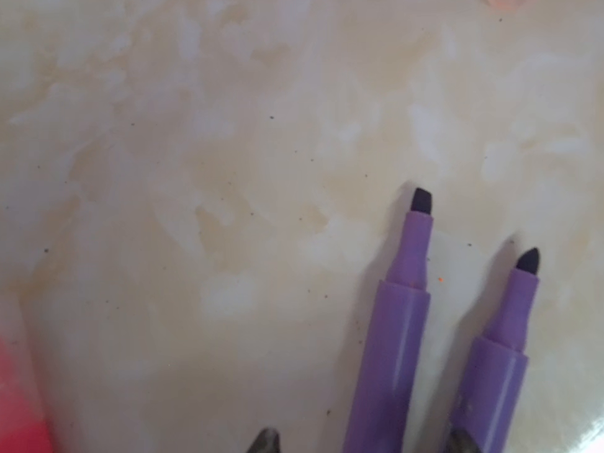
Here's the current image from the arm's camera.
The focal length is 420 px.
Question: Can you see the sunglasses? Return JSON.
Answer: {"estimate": false}

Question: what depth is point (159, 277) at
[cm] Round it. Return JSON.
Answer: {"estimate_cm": 13}

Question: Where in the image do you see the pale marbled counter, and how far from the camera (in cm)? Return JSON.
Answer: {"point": [104, 102], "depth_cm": 15}

